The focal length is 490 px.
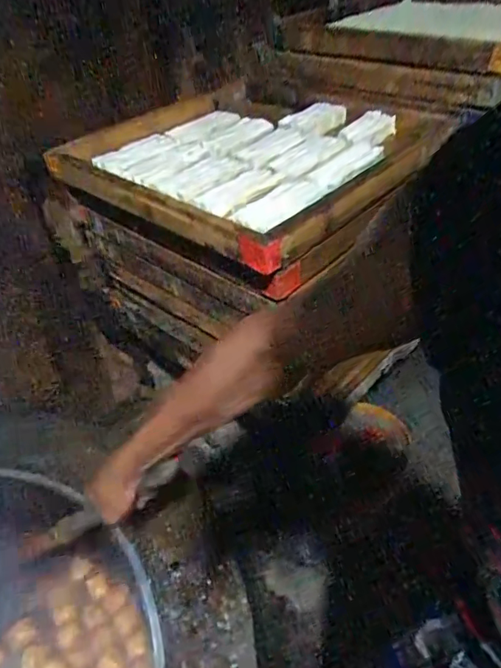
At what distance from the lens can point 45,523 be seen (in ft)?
3.309

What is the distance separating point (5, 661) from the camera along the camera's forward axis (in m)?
0.894

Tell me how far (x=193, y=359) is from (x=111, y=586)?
487mm

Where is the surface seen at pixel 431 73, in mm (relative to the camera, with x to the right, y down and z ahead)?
(460, -663, 1240)

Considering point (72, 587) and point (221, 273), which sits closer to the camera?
point (221, 273)

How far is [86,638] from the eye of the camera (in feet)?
3.012

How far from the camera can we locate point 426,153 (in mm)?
982

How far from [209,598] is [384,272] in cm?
57.7

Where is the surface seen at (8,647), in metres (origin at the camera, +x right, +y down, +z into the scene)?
(-0.450, 0.583, 0.908)

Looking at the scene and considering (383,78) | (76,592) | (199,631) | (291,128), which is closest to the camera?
(199,631)

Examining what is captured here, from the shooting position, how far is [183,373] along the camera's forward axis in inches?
44.19

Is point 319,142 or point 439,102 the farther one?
point 439,102

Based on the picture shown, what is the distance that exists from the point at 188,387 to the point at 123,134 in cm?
59.0

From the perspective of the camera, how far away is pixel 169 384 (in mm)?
1152

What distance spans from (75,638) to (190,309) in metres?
0.655

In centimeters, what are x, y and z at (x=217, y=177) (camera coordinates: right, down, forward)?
(-6.0, -28.3, 88.0)

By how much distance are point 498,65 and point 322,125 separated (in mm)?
398

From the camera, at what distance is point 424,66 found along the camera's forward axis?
123.8cm

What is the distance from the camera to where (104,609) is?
951 millimetres

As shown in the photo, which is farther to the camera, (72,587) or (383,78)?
(383,78)

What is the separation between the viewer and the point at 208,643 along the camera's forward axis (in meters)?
0.695

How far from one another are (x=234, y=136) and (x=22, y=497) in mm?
868

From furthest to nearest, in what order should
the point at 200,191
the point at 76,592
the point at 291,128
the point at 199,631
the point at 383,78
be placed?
the point at 383,78, the point at 291,128, the point at 76,592, the point at 200,191, the point at 199,631
